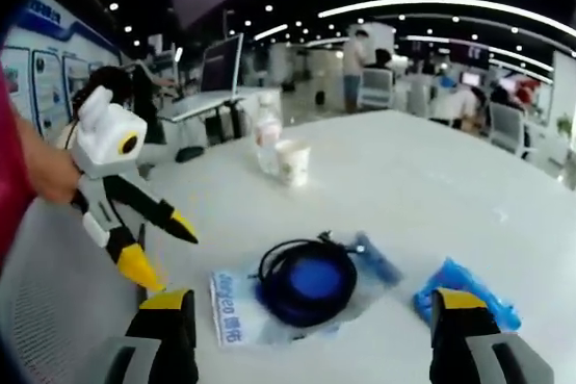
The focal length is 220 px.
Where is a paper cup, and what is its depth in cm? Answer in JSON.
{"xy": [292, 153], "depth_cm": 40.2}
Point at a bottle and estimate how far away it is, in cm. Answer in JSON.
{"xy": [267, 128], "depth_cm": 44.6}
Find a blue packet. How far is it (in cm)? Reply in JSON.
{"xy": [452, 276], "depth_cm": 20.3}
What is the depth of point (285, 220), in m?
0.360
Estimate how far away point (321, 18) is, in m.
3.679
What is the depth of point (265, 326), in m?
0.200
